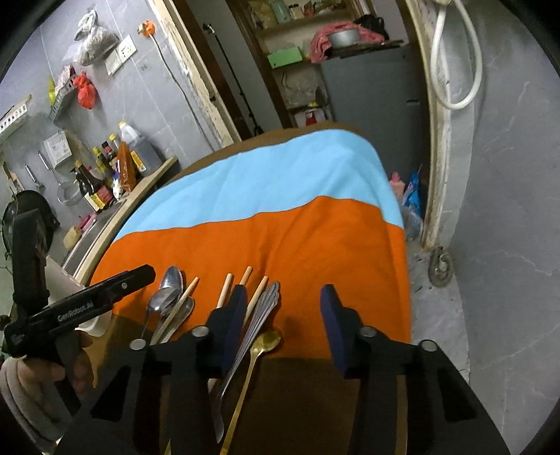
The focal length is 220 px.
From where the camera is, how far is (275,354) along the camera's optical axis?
13.8 cm

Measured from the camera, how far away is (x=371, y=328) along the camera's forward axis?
3.11 inches

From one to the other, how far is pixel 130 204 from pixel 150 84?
429 mm

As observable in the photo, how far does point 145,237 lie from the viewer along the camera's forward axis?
31.1 centimetres

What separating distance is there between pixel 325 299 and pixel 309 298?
56 mm

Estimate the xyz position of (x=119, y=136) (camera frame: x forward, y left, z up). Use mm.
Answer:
(659, 703, 430)

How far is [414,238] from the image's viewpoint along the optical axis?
3.064 feet

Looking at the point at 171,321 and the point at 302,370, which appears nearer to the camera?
the point at 302,370

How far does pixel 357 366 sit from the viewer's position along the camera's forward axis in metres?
0.065

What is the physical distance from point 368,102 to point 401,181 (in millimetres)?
479

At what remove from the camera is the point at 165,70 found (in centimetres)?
46.8

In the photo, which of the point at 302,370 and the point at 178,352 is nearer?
the point at 178,352

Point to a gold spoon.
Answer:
[266,341]

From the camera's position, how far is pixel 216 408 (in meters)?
0.112

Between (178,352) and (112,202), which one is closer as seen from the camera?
(178,352)

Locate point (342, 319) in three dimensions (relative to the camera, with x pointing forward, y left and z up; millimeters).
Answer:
(88, -27, -37)

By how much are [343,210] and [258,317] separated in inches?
5.03

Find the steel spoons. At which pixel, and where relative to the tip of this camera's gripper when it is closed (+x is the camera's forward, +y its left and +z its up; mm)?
(168, 291), offset (73, 122, -22)

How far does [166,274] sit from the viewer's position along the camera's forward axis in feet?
0.717
